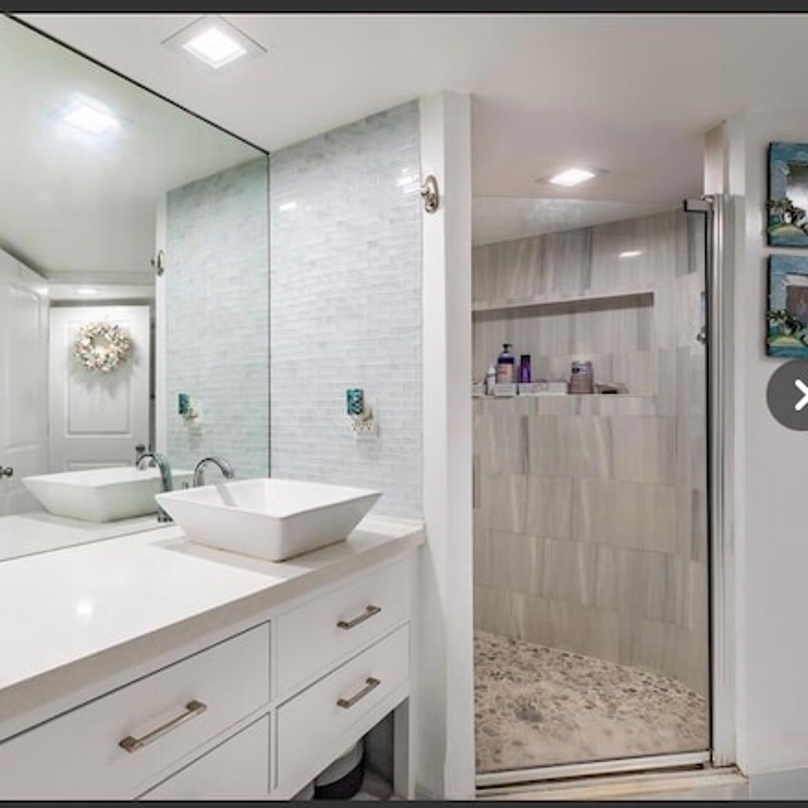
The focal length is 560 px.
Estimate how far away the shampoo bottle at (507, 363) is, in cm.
289.8
